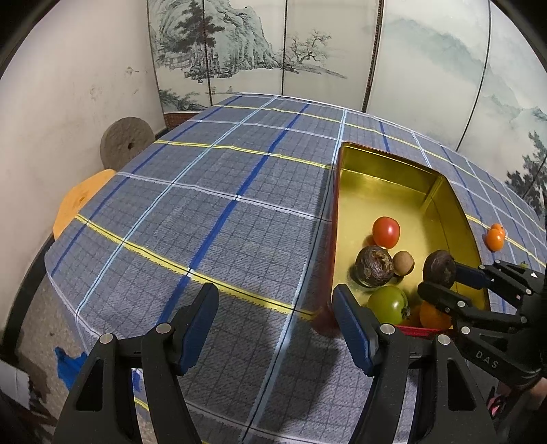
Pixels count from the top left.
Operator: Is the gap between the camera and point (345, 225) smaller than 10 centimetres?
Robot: No
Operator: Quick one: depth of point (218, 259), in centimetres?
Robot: 19.5
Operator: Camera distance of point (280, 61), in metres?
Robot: 0.843
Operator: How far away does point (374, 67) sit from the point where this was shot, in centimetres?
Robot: 58.0
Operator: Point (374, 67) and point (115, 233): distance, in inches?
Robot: 38.1
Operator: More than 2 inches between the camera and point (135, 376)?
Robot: Yes
